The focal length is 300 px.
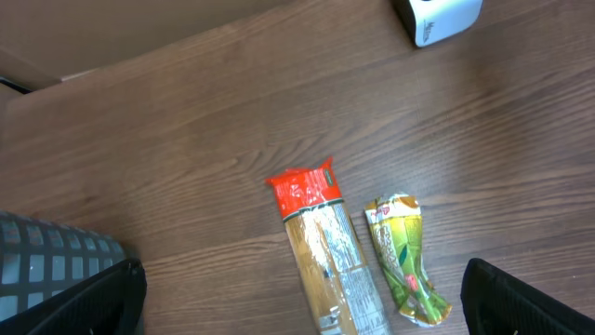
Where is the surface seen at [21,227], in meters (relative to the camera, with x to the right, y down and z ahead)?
(-0.262, 0.056, 0.283)

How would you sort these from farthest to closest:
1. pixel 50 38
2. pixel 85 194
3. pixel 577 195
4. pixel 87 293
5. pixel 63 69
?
1. pixel 63 69
2. pixel 50 38
3. pixel 85 194
4. pixel 577 195
5. pixel 87 293

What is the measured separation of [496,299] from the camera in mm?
72

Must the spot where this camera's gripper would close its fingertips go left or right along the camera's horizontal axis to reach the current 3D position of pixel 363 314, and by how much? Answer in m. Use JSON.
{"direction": "right", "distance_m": 0.070}

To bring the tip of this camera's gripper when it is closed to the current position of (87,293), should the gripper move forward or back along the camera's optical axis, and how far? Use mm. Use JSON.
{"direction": "back", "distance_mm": 23}

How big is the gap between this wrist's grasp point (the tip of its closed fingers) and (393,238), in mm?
254

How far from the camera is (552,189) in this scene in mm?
350

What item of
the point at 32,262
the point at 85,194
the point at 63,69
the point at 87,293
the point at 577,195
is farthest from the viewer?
the point at 63,69

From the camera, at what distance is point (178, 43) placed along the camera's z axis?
55.2 centimetres

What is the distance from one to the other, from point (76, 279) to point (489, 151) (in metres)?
0.502

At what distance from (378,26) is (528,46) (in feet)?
0.671

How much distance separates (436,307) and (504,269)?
0.324ft

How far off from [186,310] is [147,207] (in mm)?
166

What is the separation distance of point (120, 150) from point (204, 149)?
161 millimetres

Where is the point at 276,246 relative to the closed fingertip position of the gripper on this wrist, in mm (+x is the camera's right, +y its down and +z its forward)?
(-29, 70, 310)

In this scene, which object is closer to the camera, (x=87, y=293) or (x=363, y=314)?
(x=87, y=293)

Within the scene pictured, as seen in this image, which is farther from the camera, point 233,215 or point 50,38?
point 50,38

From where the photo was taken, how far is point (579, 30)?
39.5 centimetres

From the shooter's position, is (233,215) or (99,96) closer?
(233,215)

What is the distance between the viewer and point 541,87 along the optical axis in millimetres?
386

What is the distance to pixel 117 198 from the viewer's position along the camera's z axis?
486 millimetres

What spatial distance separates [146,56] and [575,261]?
0.706 meters

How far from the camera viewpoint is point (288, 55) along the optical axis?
19.25 inches

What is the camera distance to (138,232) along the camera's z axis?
46.0 centimetres

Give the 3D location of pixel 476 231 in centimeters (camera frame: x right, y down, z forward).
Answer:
(21.1, 7.4, 35.6)

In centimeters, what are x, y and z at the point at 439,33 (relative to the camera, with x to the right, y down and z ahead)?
(19.7, -18.9, 42.0)

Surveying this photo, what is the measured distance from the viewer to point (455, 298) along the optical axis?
3.49 inches
